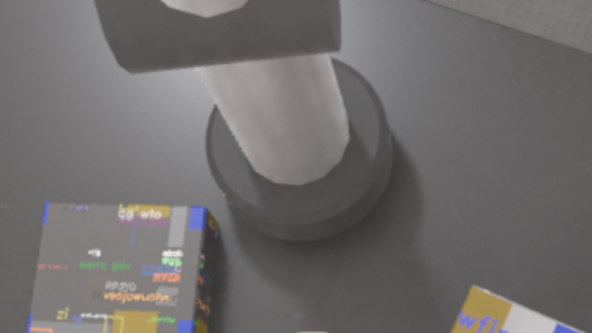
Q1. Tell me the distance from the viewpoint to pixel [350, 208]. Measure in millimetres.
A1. About 529 mm.

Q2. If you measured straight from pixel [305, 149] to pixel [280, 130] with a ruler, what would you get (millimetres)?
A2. About 28 mm.

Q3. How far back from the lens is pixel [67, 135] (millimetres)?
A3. About 596 mm.

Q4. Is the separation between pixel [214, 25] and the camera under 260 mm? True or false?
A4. False.

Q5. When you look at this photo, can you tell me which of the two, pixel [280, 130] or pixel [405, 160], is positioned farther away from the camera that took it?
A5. Pixel [405, 160].

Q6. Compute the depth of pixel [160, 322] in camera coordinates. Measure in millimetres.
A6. About 525 mm.

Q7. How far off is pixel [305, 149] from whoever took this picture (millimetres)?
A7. About 493 mm.

